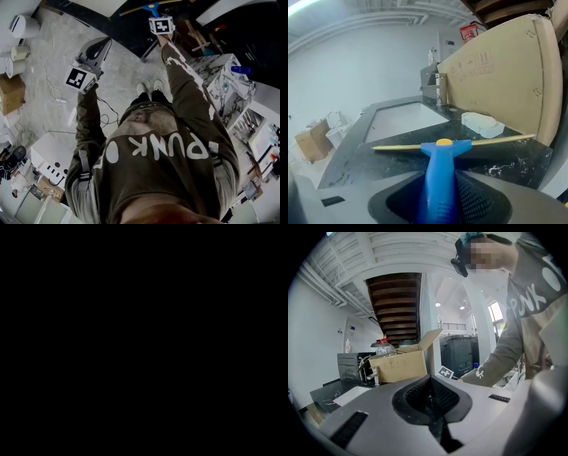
### Can you see whether the spot at x=519, y=83 or the dark bench seen at x=510, y=153 is farther from the camera?
The spot at x=519, y=83.

### Please report the distance between the lens and the spot at x=390, y=93.
7.9 feet.

### Distance of the spot at x=464, y=51 from the lens?
1.0 feet.

### Which one's nearer, the spot at x=373, y=149 or the spot at x=398, y=96?
The spot at x=373, y=149.

